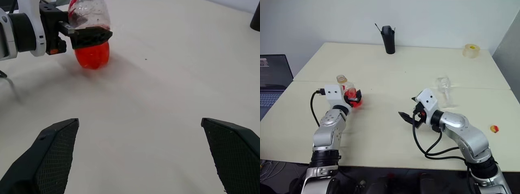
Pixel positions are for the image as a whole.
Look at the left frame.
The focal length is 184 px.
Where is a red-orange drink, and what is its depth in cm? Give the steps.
Location: (92, 55)
Edge pixels: (78, 61), (109, 52)
Size in the image = √((109 − 78)² + (61 − 52)²) = 32 px
Actual size ≈ 6.0 cm
Distance from the camera = focal length × actual size ÷ size in the image = 184 × 6.0 ÷ 32 = 34.5 cm
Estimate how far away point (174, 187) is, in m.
0.18
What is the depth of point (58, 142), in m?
0.08
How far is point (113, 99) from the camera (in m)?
0.29
